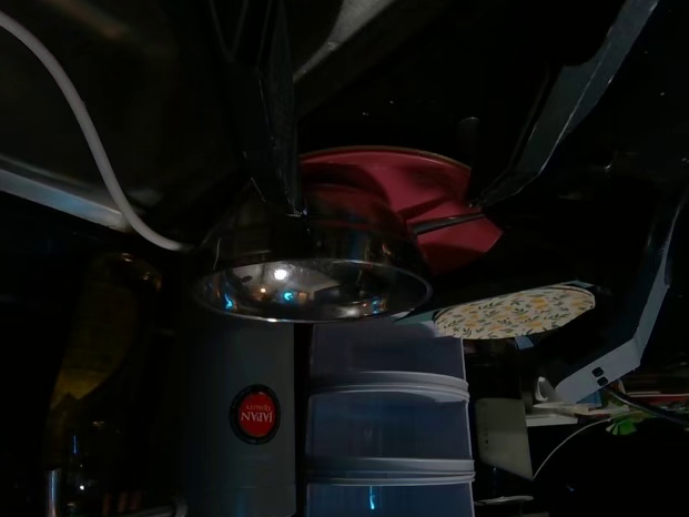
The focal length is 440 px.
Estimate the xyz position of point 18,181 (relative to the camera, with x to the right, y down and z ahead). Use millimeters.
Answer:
(-320, -76, 430)

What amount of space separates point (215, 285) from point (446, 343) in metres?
0.34

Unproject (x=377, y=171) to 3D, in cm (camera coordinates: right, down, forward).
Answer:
(2.4, -6.3, 32.2)

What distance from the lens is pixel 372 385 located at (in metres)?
0.49

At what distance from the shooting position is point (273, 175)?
0.301ft

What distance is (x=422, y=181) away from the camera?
33.5cm

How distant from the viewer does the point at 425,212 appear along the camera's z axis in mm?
367

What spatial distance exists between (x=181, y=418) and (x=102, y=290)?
192 mm

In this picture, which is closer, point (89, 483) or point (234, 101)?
point (234, 101)

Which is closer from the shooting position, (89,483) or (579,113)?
(579,113)

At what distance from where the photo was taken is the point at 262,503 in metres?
0.34

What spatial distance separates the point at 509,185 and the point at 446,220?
0.28m

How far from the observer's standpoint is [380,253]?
0.914 feet

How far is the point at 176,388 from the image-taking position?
37.8cm

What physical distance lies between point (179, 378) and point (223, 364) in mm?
42

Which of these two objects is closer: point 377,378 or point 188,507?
point 188,507

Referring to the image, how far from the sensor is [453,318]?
1.728 ft

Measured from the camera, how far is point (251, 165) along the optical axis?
0.09m

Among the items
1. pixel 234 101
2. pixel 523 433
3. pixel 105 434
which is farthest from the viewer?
pixel 523 433

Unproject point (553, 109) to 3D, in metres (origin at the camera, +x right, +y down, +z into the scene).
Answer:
(0.035, -0.025, 0.074)

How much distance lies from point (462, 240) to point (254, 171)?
0.33 metres

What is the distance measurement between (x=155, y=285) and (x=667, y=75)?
49.0 cm

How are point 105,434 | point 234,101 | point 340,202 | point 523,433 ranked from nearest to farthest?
point 234,101, point 340,202, point 105,434, point 523,433
